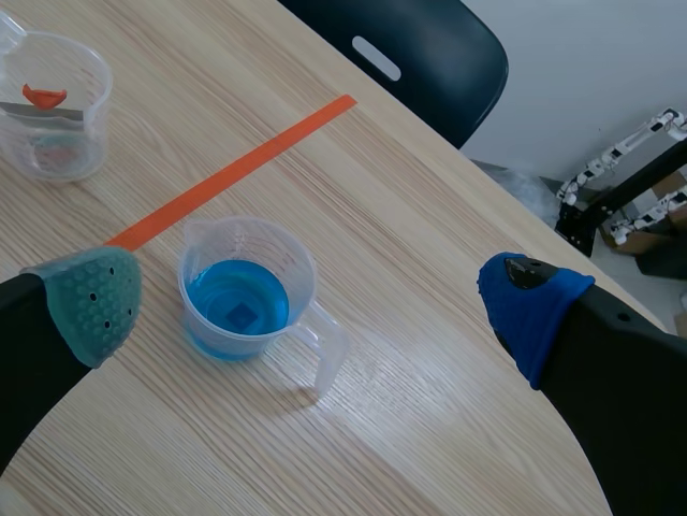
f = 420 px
**Question:** Say the depth of the blue cup at x=242, y=296. Use mm. A rough figure will do.
**Answer:** 346 mm

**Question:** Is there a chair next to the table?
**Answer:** Yes, a dark chair is at the table's edge.

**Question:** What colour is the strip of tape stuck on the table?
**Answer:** The strip of tape is orange.

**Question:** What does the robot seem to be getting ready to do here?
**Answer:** Probably picking up a measuring cup of liquid

